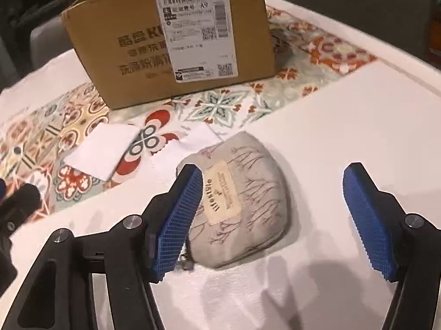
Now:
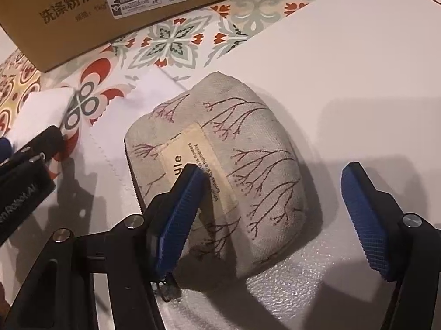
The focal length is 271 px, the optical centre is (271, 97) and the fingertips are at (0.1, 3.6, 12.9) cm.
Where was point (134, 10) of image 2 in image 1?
[192, 79]
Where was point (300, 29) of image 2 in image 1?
[312, 109]
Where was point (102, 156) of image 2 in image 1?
[157, 177]
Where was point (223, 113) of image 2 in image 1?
[242, 155]
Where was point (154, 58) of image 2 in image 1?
[203, 116]
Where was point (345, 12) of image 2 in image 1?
[349, 97]
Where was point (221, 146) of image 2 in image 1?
[237, 175]
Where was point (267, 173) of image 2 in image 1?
[264, 193]
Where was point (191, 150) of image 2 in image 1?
[218, 176]
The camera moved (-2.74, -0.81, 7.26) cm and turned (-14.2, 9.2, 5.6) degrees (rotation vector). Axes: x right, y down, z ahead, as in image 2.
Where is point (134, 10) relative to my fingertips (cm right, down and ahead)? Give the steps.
In image 1: (192, 79)
Lens distortion: too large to triangulate
Depth ≈ 19.8 cm
Right of the camera ≈ -11.5 cm
Down from the camera ≈ -7.3 cm
Offset = (right, down, depth) - fingertips = (-11.5, -7.3, 19.8) - (0.1, 3.6, 12.9) = (-11.6, -10.9, 6.9) cm
Would the fingertips close on that exact spot? no
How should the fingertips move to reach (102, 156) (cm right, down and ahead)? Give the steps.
In image 1: (157, 177)
Lens distortion: too large to triangulate
Depth ≈ 14.2 cm
Right of the camera ≈ -10.6 cm
Down from the camera ≈ 3.7 cm
Offset = (right, down, depth) - fingertips = (-10.6, 3.7, 14.2) - (0.1, 3.6, 12.9) = (-10.7, 0.1, 1.3) cm
Would the fingertips close on that exact spot? no
